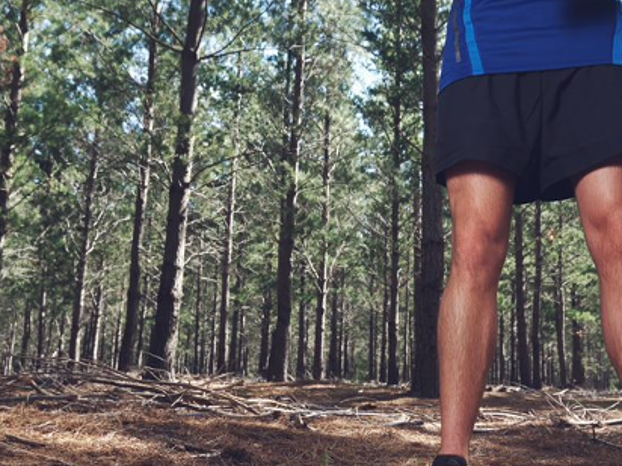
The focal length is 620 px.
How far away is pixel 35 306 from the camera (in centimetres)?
2894

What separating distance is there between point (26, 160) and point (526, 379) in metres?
13.5

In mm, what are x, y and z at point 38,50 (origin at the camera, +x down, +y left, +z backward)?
(-3560, 5256, -12940)

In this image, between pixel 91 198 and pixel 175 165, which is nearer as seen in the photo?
pixel 175 165

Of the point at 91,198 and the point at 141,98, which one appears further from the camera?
the point at 91,198

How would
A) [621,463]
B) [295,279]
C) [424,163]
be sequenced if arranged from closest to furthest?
[621,463] < [424,163] < [295,279]

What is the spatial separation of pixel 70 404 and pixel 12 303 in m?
31.4

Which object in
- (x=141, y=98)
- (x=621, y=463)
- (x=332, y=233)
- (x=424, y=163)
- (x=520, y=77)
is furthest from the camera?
(x=332, y=233)

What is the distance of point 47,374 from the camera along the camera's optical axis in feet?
17.5

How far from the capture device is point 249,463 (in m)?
2.72

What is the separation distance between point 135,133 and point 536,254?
457 inches

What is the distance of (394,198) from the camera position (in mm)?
15920

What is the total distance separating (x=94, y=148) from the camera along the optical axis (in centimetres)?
1582

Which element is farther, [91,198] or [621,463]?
[91,198]

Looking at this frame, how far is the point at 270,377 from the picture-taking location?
1500 centimetres

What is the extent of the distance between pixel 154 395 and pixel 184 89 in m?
6.41

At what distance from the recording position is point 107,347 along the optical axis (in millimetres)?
48530

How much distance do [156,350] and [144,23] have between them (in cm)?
509

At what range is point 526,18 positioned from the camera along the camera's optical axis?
195cm

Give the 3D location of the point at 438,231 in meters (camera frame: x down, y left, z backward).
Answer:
(-0.02, -1.71, -8.19)

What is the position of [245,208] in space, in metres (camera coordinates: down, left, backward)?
(-0.75, 1.99, -19.83)

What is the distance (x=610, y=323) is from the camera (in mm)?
1807

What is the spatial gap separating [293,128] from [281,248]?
9.14 ft
